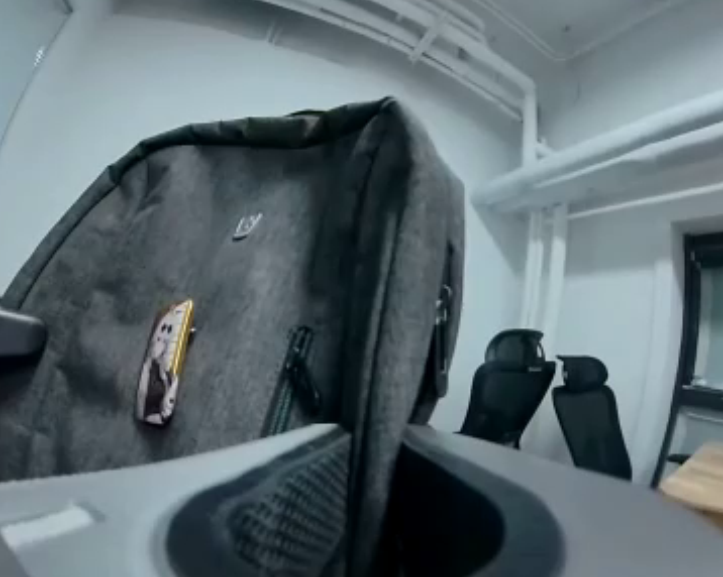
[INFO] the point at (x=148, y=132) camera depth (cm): 135.5
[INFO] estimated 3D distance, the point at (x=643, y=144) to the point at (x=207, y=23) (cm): 248.6
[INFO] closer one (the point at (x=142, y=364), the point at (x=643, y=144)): point at (x=142, y=364)
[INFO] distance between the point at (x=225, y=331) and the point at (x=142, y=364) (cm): 5.9
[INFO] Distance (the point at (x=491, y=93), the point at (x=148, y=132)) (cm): 219.4
